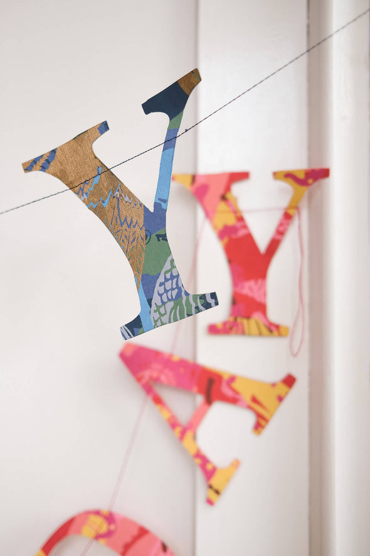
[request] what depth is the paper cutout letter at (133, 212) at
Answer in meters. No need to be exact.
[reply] About 0.38 meters.
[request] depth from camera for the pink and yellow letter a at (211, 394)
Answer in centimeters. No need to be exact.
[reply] Around 50 centimeters.
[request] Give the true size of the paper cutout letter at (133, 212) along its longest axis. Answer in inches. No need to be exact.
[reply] About 5 inches, I think.
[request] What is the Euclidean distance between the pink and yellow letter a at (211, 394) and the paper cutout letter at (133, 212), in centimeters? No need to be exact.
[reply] About 19 centimeters apart.
